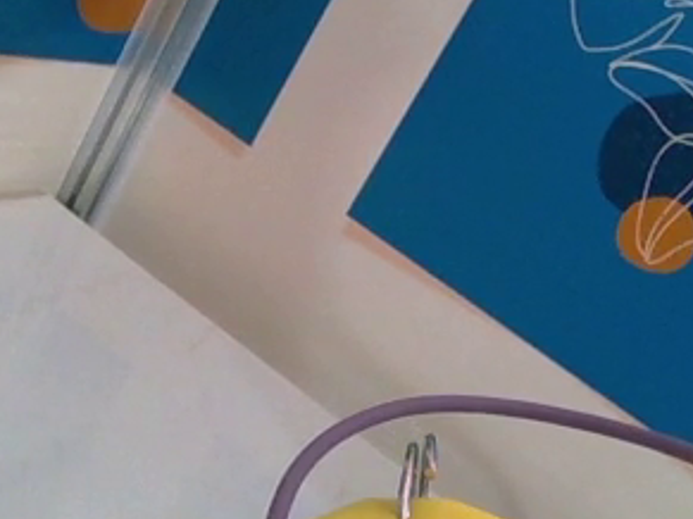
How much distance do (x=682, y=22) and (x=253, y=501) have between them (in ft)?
1.540

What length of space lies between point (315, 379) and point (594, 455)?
251mm

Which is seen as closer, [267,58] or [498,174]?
[498,174]

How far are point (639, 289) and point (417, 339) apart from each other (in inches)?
7.55

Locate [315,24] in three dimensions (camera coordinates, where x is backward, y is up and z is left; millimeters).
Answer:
(-813, 206, 27)

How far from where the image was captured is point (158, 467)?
0.604 metres

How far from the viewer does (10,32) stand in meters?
0.714

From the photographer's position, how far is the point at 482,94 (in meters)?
0.764

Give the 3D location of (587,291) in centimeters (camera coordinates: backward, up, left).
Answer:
(-75.0, -2.5, -19.4)

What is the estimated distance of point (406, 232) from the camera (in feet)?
2.636

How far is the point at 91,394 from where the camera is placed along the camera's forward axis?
2.086 ft

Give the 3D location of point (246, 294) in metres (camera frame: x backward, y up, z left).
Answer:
(-0.870, -0.031, 0.091)

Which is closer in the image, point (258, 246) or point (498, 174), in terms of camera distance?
point (498, 174)

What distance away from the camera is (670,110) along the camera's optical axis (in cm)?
70.7

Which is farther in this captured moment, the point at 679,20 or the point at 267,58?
the point at 267,58

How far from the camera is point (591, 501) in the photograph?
768mm

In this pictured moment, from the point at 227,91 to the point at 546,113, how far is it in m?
0.293

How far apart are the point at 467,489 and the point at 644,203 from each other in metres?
0.279

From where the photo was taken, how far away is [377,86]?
0.798m

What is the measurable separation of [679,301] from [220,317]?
1.346ft

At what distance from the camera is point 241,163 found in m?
0.857

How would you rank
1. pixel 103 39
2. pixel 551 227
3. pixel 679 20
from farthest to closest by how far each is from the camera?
pixel 103 39, pixel 551 227, pixel 679 20

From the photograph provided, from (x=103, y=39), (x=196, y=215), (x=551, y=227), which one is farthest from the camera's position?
(x=196, y=215)
